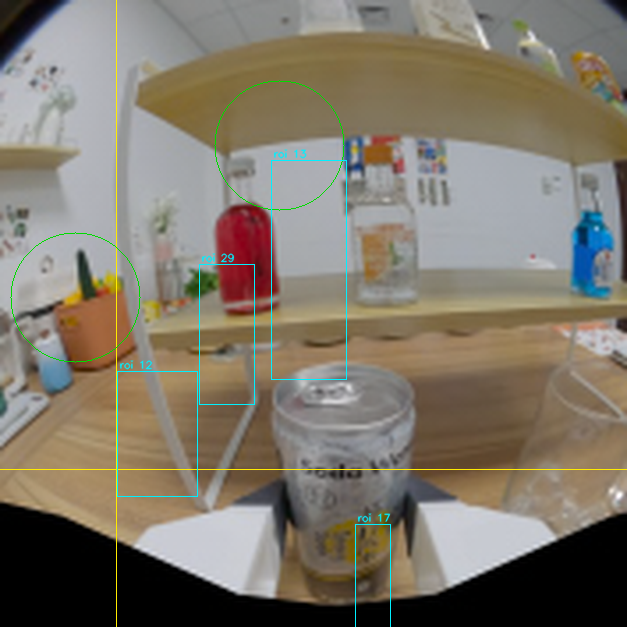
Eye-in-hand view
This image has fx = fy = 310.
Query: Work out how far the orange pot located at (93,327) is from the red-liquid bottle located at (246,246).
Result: 21.3 in
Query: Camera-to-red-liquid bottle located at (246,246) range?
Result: 7.0 in
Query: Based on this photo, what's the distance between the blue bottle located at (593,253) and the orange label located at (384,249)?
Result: 6.5 in
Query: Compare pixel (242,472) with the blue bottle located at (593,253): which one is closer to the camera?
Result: the blue bottle located at (593,253)
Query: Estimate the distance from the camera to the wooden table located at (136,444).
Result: 11.9 in
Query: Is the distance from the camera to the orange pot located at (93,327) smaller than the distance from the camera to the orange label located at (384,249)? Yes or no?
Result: no
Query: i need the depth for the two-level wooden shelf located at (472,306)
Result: 6.3 in
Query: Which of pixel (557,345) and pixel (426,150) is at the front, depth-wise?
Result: pixel (557,345)
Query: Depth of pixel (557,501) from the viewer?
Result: 3.3 in
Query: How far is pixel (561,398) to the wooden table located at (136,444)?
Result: 15.7 in
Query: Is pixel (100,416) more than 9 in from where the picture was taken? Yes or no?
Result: yes
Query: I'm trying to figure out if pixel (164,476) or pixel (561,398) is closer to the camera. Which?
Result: pixel (561,398)
